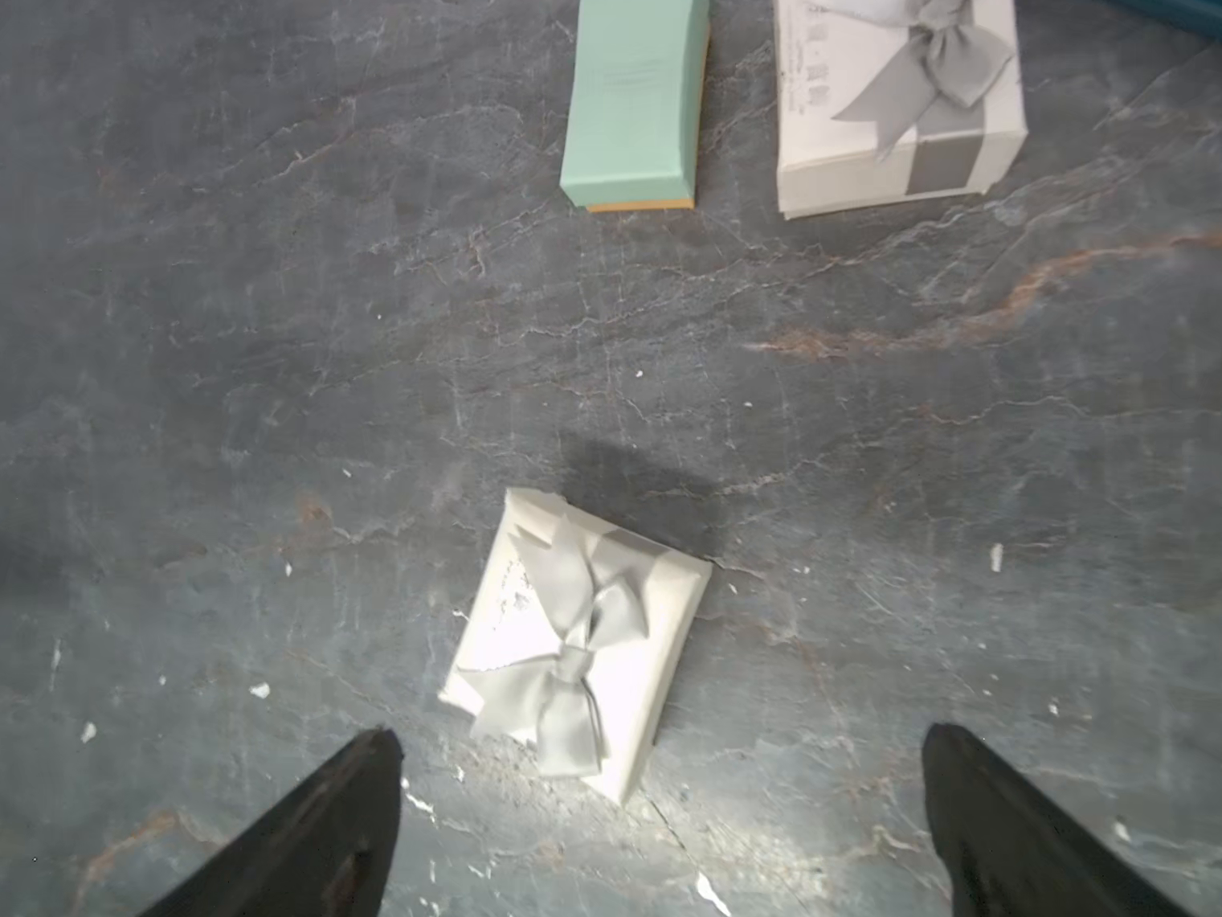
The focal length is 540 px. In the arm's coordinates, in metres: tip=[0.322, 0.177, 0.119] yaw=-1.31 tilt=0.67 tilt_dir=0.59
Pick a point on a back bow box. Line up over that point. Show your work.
Back bow box: at (894, 92)
Spot straight below the gripper: (741, 643)
Gap right in the image ≈ 0.056 m
Gap up in the image ≈ 0.166 m
Image right, in the arm's axes = (cos(yaw), sin(yaw)) = (cos(-1.31), sin(-1.31)) = (0.258, -0.966)
Image up, in the arm's axes = (-sin(yaw), cos(yaw)) = (0.966, 0.258)
Move = gap right × image right + gap up × image up = 0.056 × (0.258, -0.966) + 0.166 × (0.966, 0.258) = (0.175, -0.011) m
Goal = tip + move = (0.322, 0.177) + (0.175, -0.011) = (0.497, 0.166) m
Length of the move = √(0.175² + (-0.011)²) = 0.175 m
Lined up before moving (within 0.02 m)? 0.175 ≥ 0.02, so no
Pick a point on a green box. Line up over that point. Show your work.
Green box: at (635, 92)
Spot straight below the gripper: (741, 643)
Gap right in the image ≈ -0.033 m
Gap up in the image ≈ 0.192 m
Image right, in the arm's axes = (cos(yaw), sin(yaw)) = (cos(-1.31), sin(-1.31)) = (0.258, -0.966)
Image up, in the arm's axes = (-sin(yaw), cos(yaw)) = (0.966, 0.258)
Move = gap right × image right + gap up × image up = -0.033 × (0.258, -0.966) + 0.192 × (0.966, 0.258) = (0.177, 0.081) m
Goal = tip + move = (0.322, 0.177) + (0.177, 0.081) = (0.499, 0.258) m
Length of the move = √(0.177² + 0.081²) = 0.195 m
Lined up before moving (within 0.02 m)? 0.195 ≥ 0.02, so no
